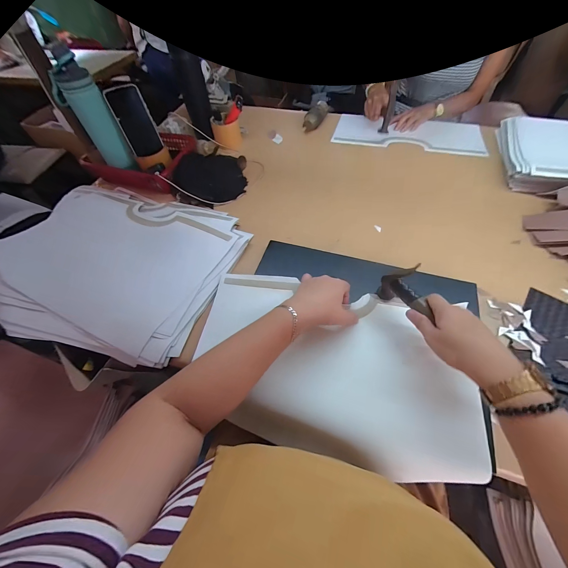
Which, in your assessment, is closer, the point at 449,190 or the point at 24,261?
the point at 24,261

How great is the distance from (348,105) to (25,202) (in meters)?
1.56

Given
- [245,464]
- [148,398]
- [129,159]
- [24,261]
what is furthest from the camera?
[129,159]

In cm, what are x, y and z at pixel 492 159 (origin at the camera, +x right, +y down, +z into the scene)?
(56.3, -33.6, 67.1)

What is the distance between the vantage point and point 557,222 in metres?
0.52

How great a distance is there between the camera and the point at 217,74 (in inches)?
38.14

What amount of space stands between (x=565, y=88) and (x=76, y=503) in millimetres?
2973

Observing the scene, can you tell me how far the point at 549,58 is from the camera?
1.66 m

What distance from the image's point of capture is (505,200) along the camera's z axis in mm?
588

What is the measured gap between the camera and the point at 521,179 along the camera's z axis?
604mm

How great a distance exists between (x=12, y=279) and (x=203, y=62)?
3.195 ft

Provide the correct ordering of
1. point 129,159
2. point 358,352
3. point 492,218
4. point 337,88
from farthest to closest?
point 337,88 → point 129,159 → point 492,218 → point 358,352

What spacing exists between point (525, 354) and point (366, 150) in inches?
24.67

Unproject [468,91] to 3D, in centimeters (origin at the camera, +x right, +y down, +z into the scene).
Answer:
(59.4, -61.9, 79.8)

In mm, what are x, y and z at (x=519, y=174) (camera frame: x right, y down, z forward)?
(548, -254, 577)

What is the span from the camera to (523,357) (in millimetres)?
404

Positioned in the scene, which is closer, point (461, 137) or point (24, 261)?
point (24, 261)

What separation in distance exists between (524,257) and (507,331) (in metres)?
0.19

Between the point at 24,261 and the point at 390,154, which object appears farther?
the point at 390,154

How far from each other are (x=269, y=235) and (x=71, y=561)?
1.657 feet

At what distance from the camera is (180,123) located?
0.77 meters

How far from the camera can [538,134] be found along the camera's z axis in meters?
0.66

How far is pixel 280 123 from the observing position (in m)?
0.82
